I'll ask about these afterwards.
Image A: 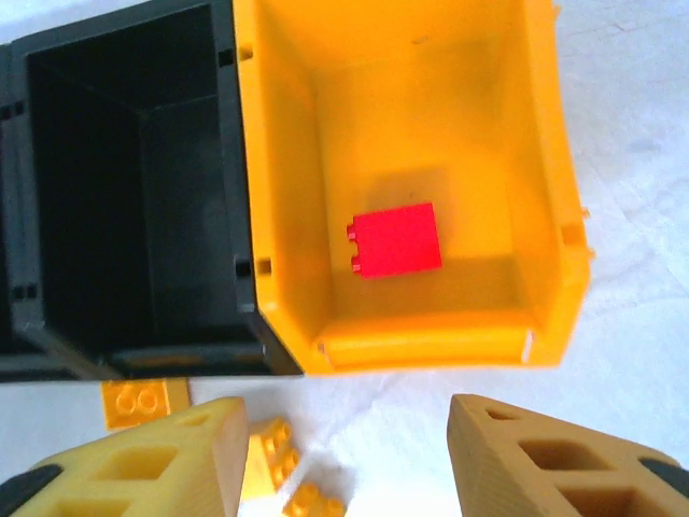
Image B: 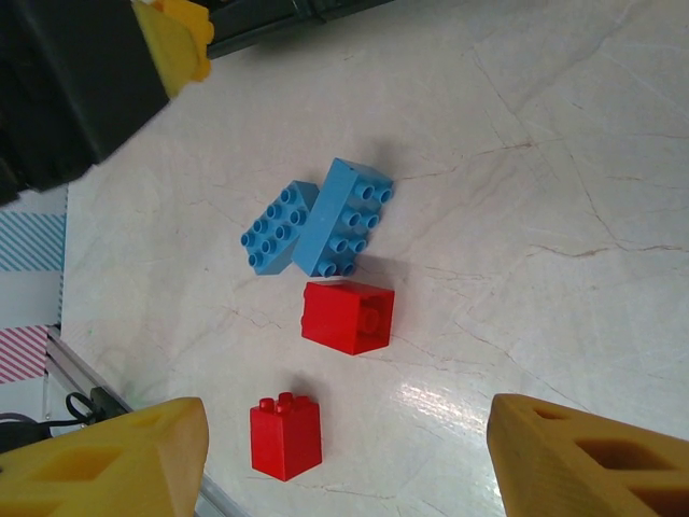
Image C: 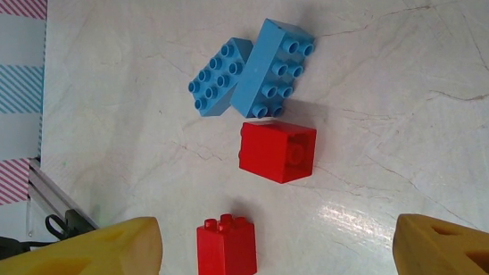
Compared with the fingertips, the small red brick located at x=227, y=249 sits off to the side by 3.3 cm to the left.
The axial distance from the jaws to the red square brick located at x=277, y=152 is 11.1 cm.
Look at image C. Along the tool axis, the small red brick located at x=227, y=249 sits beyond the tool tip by 11.1 cm.
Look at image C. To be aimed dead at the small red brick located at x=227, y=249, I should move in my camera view down.
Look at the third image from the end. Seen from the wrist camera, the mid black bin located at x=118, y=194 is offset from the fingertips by 13.4 cm to the left.
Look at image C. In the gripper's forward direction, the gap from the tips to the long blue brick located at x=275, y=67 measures 13.8 cm.
